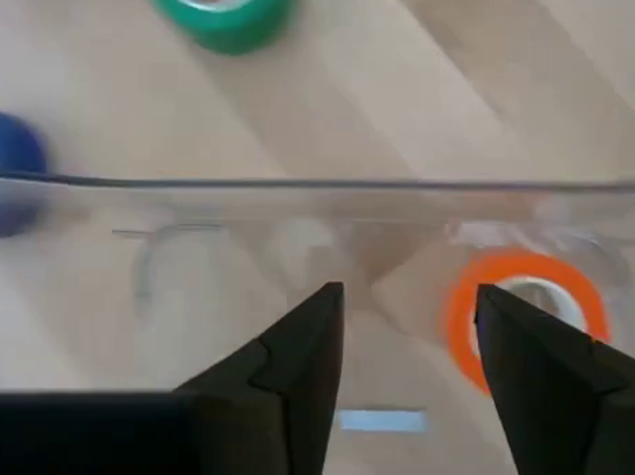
Assuming x increases rightward, does the blue tape roll at 2,217 have a larger x-coordinate than the image's centre pixel?

no

Looking from the camera, should the label 'the green tape roll at 232,23 is on the right of the blue tape roll at 2,217' be rejected?

no

A vertical line sweeps across the photo from left to right. Which does it reach last, the orange tape at 555,272 or the green tape roll at 232,23?

the orange tape

Treating the picture as a map oriented with south at the top, which is further south: the green tape roll at 232,23 or the blue tape roll at 2,217?

the green tape roll

Should a hand pushing the orange tape at 555,272 toward the gripper rest on its left side, camera's view?

no

